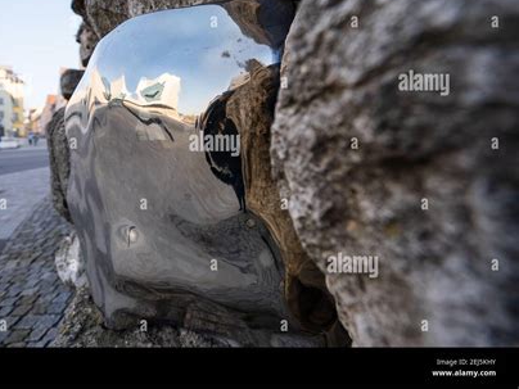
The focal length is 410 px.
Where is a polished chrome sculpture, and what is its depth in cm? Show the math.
Pixel: (174, 168)
Edge pixels: (174, 320), (176, 9)
Size in the image = √((176 − 174)² + (320 − 9)²) = 311 px
Real size ≈ 49.8 cm
Distance from the camera = focal length × real size / size in the image = 410 × 49.8 / 311 = 65.7 cm
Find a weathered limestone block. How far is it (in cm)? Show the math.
Pixel: (58, 162)
Edge pixels: (57, 111), (67, 220)
Size in the image = √((67 − 57)² + (220 − 111)²) = 109 px
Real size ≈ 31.3 cm
Distance from the camera = focal length × real size / size in the image = 410 × 31.3 / 109 = 117.7 cm
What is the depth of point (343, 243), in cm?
40.0
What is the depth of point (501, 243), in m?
0.333
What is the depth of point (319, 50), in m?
0.391
